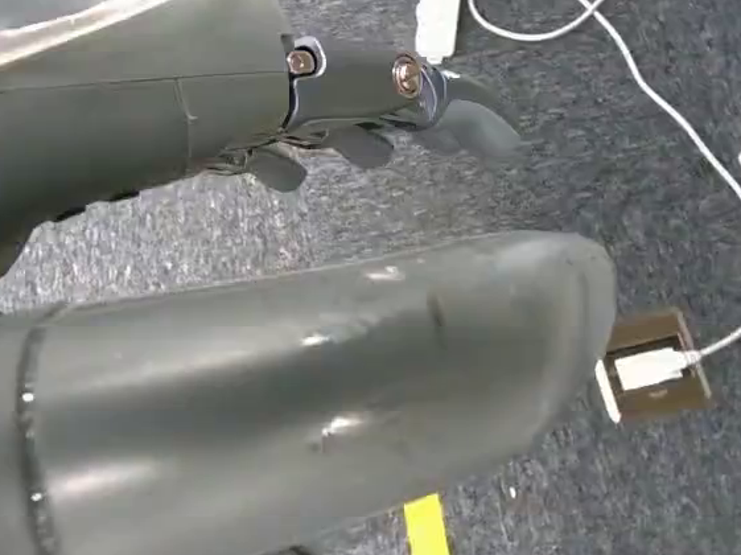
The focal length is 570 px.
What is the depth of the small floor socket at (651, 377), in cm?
68.2
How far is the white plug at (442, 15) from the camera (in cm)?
84.8
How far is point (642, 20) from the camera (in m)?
0.80
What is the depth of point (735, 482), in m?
0.65
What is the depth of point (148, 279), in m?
0.81
